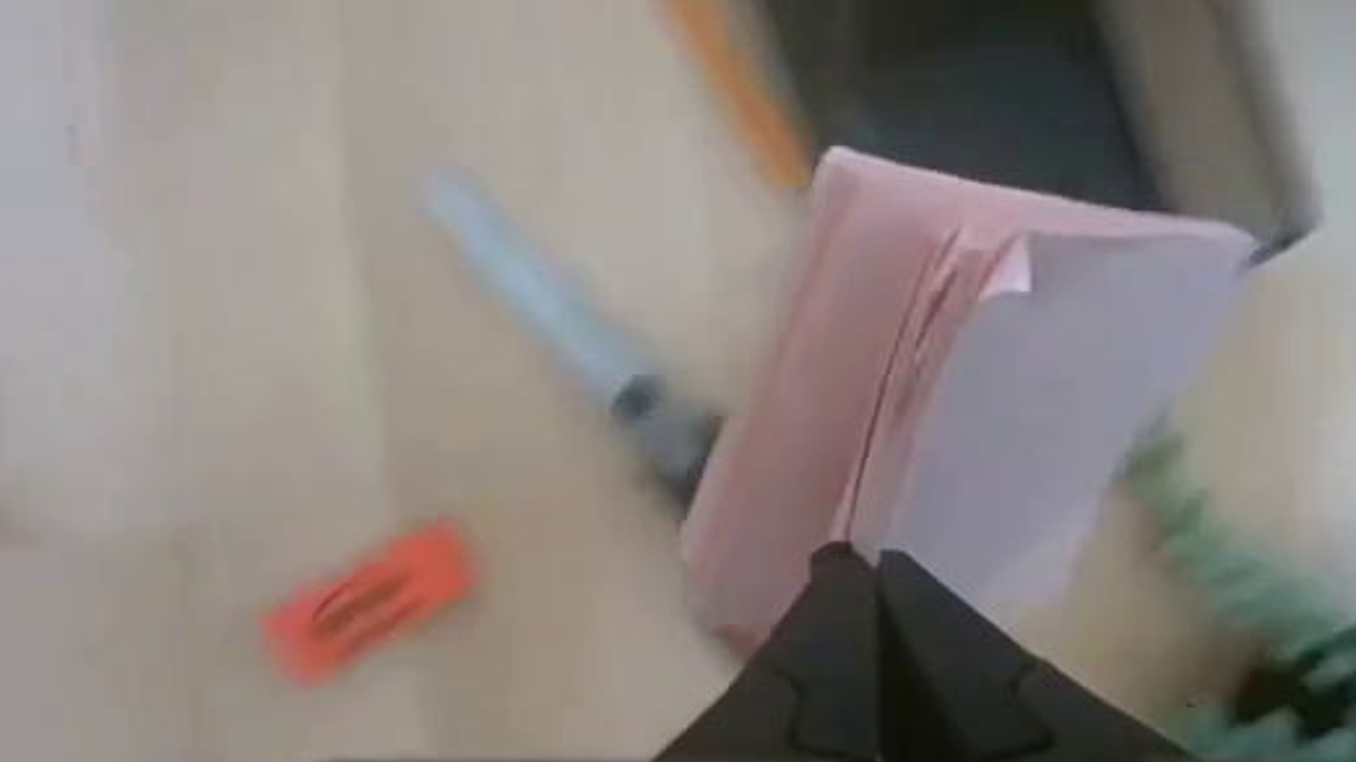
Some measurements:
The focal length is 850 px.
Along its longest axis, the orange eraser measures 2.0 inches.
In reality, the orange eraser is 0.8 inches wide.
Relative to the camera, the orange eraser sits at a depth of 8.5 inches.
